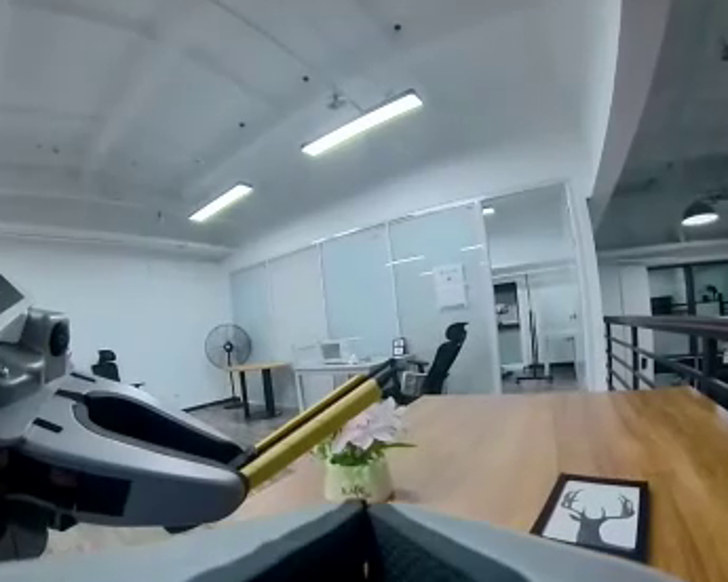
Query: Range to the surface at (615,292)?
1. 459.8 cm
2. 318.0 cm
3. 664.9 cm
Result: 1
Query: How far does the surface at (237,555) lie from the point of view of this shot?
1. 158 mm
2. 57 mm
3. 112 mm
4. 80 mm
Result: 2
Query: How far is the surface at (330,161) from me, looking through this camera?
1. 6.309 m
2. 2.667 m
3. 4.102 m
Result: 3
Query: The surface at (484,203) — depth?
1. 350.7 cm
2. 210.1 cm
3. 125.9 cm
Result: 1
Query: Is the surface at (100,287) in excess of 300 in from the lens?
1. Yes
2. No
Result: 2
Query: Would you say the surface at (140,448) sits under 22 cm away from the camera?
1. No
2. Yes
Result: 2
